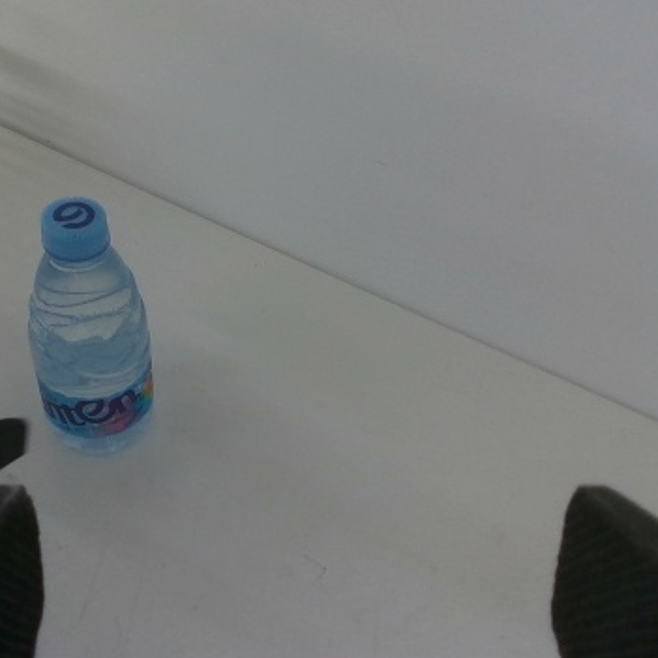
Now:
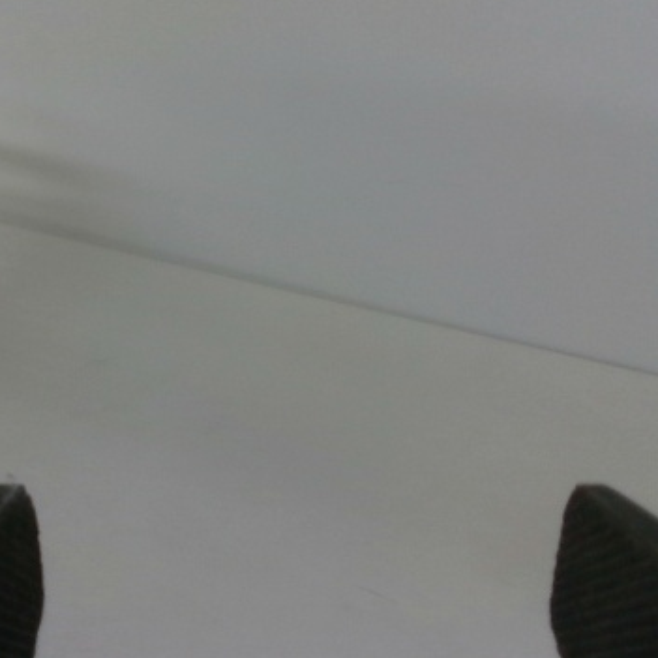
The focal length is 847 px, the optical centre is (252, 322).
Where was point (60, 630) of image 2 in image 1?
hidden
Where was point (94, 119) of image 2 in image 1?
[91, 28]
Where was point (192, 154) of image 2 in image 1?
[186, 85]
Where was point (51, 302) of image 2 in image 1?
[18, 207]
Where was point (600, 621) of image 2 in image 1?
on the gripper
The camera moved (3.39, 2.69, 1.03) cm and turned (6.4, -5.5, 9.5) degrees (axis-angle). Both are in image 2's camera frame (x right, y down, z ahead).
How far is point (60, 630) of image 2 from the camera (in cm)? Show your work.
Match in image 1: hidden, so can't triangulate
Depth by eye ~ 45.5 cm
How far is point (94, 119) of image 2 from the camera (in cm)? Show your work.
Match in image 1: (91, 28)
Lens distortion: small
Without the rotation = (91, 28) rotated by (-6.4, 5.5, -9.5) degrees = (141, 156)
Shift in x = 141 - 94 = 47 px
Pixels from centre = 141 - 252 = -111 px
Depth = (focal length * move right - pixels from centre * move ahead) / shift = (847 * 3.39 - (-111) * 1.03) / 47 = (2871.33 - (-114.33)) / 47 = 2985.66 / 47 = 63.5 cm
